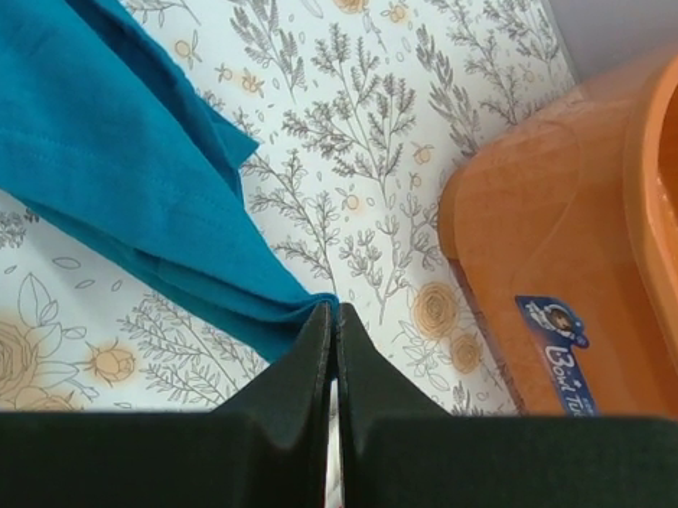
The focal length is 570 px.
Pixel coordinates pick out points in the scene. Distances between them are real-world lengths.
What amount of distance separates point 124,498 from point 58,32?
8.31 inches

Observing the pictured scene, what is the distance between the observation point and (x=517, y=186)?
31.7 centimetres

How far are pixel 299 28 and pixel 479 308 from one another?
0.748 feet

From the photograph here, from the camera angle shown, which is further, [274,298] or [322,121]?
[322,121]

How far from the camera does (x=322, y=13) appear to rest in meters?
0.36

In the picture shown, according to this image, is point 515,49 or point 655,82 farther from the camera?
point 515,49

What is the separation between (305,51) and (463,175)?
0.13 meters

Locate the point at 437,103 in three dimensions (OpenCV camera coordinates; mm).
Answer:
(70, -107, 400)

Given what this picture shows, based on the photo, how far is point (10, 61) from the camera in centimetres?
20.0

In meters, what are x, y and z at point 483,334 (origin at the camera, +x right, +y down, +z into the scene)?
(0.105, 0.058, 0.412)

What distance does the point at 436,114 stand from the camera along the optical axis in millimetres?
400

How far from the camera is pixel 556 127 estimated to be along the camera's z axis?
0.31 metres

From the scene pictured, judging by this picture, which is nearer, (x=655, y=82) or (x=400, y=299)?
(x=655, y=82)

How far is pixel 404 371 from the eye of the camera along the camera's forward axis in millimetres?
375

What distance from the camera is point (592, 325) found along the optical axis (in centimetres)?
30.0

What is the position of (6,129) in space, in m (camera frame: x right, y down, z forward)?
(-0.118, -0.044, 0.198)

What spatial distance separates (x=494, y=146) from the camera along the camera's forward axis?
1.205 ft

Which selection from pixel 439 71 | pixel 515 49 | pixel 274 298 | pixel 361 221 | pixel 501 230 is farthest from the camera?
pixel 515 49

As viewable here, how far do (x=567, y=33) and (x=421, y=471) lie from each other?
521 millimetres

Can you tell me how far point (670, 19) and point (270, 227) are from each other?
355 mm

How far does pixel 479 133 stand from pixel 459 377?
17.8 cm

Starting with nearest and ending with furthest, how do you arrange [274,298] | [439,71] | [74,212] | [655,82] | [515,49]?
1. [274,298]
2. [74,212]
3. [655,82]
4. [439,71]
5. [515,49]

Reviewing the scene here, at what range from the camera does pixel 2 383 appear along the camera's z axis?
0.26 metres
